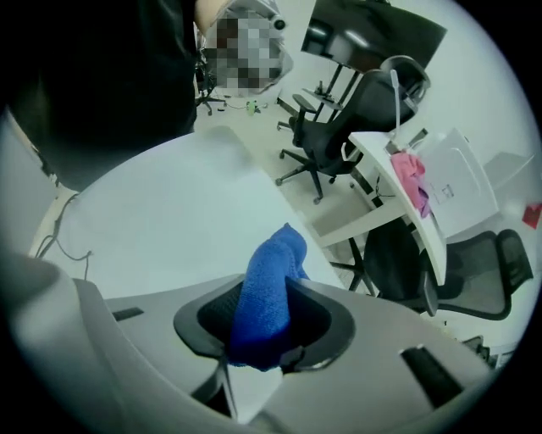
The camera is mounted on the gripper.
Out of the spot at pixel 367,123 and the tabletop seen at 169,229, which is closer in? tabletop seen at 169,229
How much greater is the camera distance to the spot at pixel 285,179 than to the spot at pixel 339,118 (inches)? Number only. 25
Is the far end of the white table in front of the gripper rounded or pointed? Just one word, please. Rounded
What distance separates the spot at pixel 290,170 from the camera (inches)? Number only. 47
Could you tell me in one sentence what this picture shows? A gripper holds a blue cloth over a white table in an office-like room, with a person in dark clothing nearby and black chairs and a desk in the background.
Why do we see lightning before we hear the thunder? Light travels much faster than sound, so the flash reaches us first.
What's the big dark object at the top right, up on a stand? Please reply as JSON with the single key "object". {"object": "display screen"}
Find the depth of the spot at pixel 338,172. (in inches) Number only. 31
